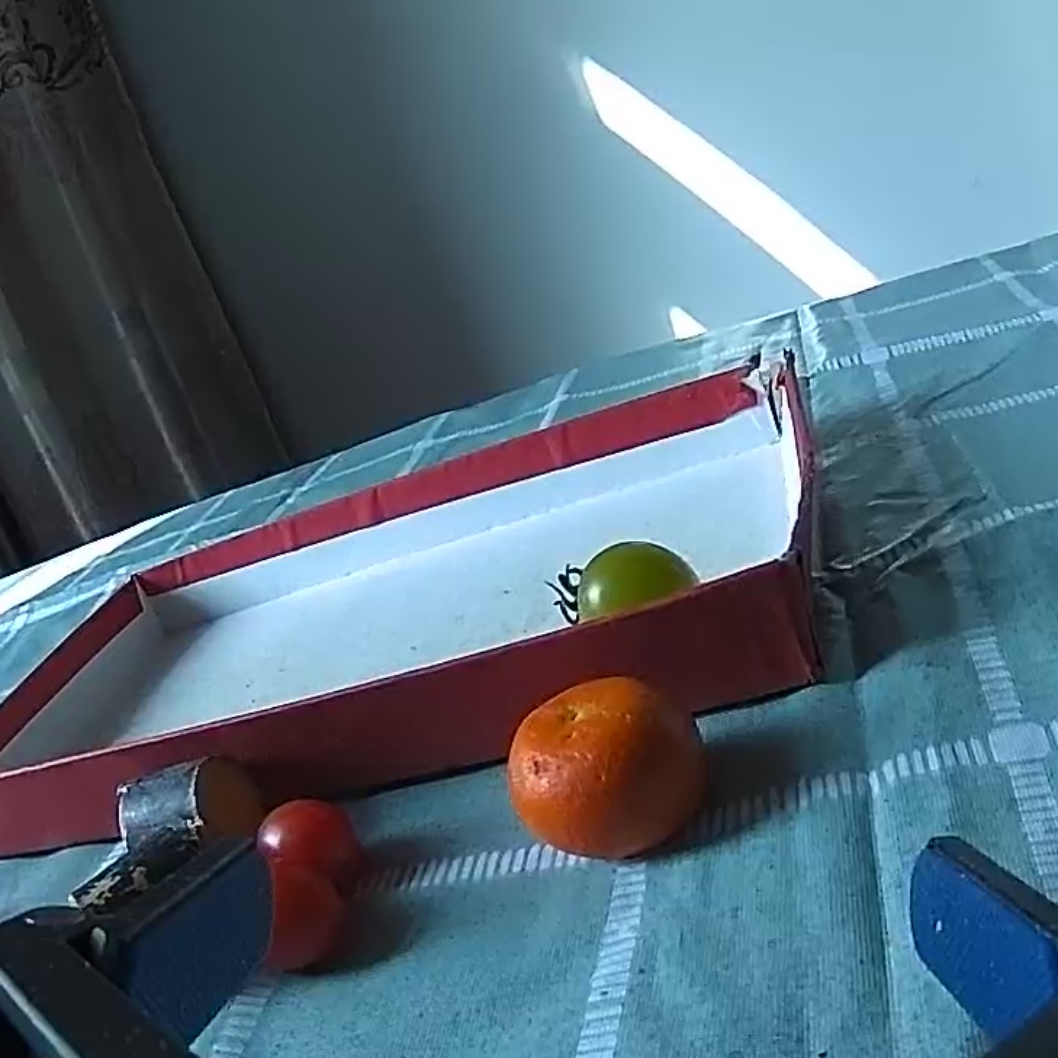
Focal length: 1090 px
(1) Going left to right through the image, is the orange near (x=605, y=767) the first of the cherry tomatoes near (x=311, y=841) and the orange near (x=605, y=767) you would count?
Solution: no
(2) Which direction, left or right, would the cherry tomatoes near (x=311, y=841) need to go to end up on the other side of the orange near (x=605, y=767) as seen by the camera?
Solution: right
